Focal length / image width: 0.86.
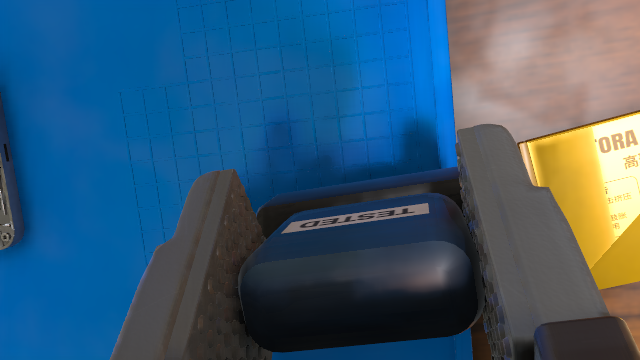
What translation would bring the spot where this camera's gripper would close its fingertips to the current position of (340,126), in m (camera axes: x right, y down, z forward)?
(-0.002, -0.026, 0.066)

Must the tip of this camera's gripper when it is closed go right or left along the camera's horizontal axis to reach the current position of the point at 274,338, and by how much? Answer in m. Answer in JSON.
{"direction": "left", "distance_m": 0.018}

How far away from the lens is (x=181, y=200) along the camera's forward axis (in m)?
0.210

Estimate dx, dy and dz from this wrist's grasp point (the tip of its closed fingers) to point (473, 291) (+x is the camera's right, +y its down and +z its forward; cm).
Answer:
(1.9, 1.3, -3.0)

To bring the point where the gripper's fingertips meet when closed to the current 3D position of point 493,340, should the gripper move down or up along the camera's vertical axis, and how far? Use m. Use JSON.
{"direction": "down", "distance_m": 0.021}

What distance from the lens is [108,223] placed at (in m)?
0.217

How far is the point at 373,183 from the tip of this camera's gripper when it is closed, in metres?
0.022

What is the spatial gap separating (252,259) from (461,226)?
0.138 feet

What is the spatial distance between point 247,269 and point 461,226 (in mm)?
43

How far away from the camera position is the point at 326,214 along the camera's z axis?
0.441 feet

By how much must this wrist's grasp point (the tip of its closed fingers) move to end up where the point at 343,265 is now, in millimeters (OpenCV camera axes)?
(-5, 8, -28)

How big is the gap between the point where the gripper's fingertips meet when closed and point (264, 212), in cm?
2.9

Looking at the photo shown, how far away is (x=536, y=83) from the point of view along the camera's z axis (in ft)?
0.613

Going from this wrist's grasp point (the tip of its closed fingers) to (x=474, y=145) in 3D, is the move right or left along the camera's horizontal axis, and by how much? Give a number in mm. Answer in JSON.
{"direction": "right", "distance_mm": 21}

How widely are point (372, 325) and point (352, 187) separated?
0.176ft

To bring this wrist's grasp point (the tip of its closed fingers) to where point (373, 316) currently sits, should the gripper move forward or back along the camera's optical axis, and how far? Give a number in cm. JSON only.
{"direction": "back", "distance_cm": 2.8}

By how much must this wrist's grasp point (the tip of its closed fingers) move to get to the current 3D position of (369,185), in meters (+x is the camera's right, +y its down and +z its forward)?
(0.004, -0.006, 0.018)

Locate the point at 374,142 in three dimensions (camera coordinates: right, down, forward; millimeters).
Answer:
(19, -13, 196)

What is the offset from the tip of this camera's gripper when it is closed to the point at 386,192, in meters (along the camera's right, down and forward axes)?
(0.008, -0.004, 0.011)

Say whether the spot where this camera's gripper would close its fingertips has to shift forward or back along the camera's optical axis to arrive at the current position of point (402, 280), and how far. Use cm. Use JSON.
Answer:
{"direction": "back", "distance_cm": 3.0}
